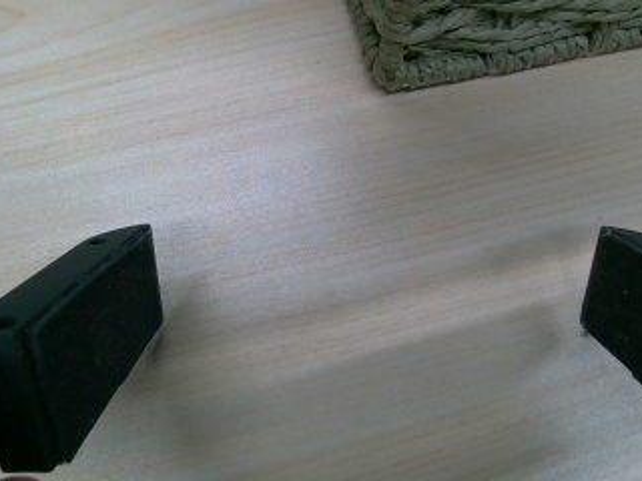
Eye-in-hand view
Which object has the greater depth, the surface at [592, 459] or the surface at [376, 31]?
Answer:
The surface at [376, 31].
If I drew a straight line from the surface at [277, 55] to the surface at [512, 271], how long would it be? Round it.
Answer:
Approximately 8 centimeters.
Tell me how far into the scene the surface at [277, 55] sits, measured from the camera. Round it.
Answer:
Around 12 centimeters.
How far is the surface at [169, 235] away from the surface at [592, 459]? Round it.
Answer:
Close to 11 centimeters.
